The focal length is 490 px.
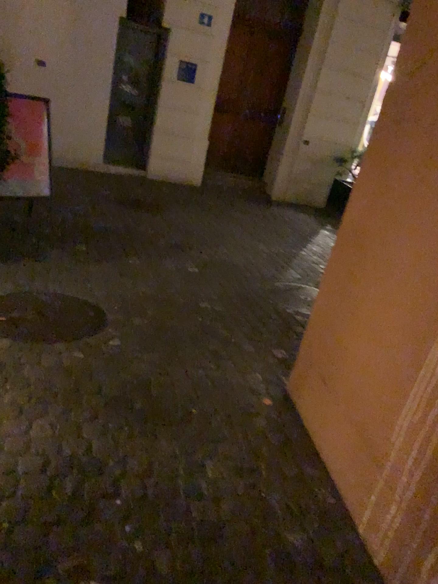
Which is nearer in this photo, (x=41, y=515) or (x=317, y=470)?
(x=41, y=515)

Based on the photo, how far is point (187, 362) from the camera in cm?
265

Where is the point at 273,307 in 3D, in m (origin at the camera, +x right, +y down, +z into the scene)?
(0.42, 0.17, 3.69)

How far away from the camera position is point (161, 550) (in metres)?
1.55

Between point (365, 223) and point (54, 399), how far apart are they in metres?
1.52

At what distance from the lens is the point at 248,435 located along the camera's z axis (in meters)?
2.17

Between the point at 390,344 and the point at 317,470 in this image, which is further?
the point at 317,470

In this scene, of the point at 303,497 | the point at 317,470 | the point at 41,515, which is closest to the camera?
the point at 41,515

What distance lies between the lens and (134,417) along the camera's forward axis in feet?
6.93

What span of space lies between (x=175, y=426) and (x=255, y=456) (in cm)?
37

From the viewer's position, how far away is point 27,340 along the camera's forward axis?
8.28 ft

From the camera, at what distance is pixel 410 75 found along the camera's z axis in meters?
1.85

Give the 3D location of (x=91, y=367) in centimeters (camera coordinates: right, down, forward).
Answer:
(-63, 40, 240)

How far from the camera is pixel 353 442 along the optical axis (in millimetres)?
1880

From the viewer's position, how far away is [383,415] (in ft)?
5.66

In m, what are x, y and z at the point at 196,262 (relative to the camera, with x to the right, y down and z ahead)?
(-0.20, -0.21, 4.37)

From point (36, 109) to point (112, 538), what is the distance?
2966mm

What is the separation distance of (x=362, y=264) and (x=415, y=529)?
98 centimetres

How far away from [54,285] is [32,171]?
4.37 feet

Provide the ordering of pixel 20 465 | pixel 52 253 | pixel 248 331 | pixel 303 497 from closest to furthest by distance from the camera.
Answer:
pixel 20 465 → pixel 303 497 → pixel 248 331 → pixel 52 253

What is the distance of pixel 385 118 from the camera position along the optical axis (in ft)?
6.54

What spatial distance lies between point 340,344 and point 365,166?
771 mm

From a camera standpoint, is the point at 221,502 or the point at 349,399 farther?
the point at 349,399
